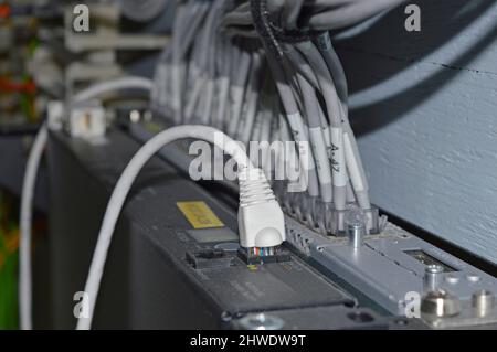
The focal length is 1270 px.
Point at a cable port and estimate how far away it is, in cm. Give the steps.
Pixel: (263, 255)
Endpoints: (239, 255), (289, 255)
Size in the image = 289 - 239 = 50 px
True size ≈ 1.6 cm
Distance = focal length · true size / size in the image = 1270 · 1.6 / 50 = 40.6 cm
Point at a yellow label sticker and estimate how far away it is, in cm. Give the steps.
Pixel: (199, 214)
Endpoints: (176, 203), (222, 226)
Size in the image = √((222 - 176)² + (226 - 203)²) = 51 px
True size ≈ 1.9 cm
Distance = focal length · true size / size in the image = 1270 · 1.9 / 51 = 47.3 cm
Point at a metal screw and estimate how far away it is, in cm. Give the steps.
Pixel: (261, 322)
Endpoints: (239, 321), (283, 322)
Size in the image = √((283 - 239)² + (322 - 321)²) = 44 px
True size ≈ 1.3 cm
Distance = focal length · true size / size in the image = 1270 · 1.3 / 44 = 37.5 cm
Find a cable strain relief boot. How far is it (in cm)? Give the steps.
Pixel: (258, 211)
Endpoints: (250, 168), (265, 246)
Size in the image = √((265 - 250)² + (246 - 168)²) = 79 px
True size ≈ 2.6 cm
Distance = focal length · true size / size in the image = 1270 · 2.6 / 79 = 41.8 cm
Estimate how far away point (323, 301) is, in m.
0.375
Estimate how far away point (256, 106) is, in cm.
51.0
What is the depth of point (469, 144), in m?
0.427
